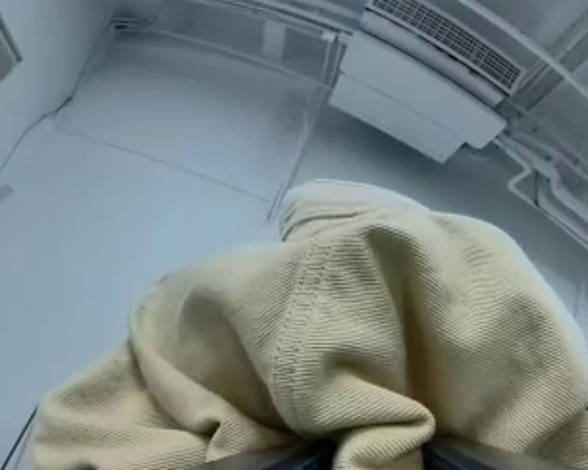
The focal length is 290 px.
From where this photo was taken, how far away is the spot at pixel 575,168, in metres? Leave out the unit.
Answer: 1.512
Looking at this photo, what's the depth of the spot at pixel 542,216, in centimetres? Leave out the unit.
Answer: 204.7
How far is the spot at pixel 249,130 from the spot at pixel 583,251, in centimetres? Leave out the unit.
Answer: 313.2
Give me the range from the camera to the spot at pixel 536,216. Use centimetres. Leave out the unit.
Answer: 203.3
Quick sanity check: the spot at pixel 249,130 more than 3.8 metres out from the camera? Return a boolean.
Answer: False
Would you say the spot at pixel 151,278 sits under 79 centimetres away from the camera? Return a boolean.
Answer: False
